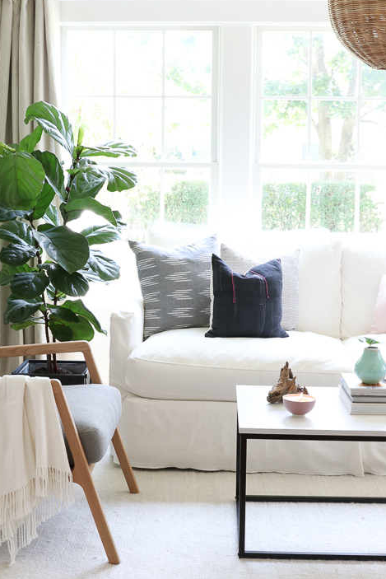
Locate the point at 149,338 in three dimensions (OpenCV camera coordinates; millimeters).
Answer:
(-205, 232, 3440)

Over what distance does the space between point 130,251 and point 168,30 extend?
1279 mm

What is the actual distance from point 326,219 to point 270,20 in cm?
115

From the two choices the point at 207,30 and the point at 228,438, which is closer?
the point at 228,438

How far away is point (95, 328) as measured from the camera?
11.6ft

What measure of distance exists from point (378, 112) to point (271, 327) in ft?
5.25

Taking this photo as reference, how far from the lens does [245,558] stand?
2.45m

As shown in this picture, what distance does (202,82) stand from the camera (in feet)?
14.0

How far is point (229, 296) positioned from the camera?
3412mm

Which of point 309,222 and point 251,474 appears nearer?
point 251,474

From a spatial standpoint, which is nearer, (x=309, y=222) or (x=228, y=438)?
(x=228, y=438)

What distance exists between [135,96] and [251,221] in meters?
0.98

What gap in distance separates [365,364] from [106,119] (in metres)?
2.35

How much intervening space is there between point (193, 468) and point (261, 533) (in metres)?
0.63

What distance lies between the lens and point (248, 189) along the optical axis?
4.27m

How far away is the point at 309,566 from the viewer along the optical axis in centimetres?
243

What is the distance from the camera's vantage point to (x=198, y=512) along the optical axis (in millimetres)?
2793

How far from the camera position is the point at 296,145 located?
430 cm

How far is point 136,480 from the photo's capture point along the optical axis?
3044 millimetres

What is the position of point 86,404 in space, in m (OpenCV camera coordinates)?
(-0.38, 0.41, 2.59)

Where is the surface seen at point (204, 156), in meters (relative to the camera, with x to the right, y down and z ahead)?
(0.07, -0.77, 4.32)
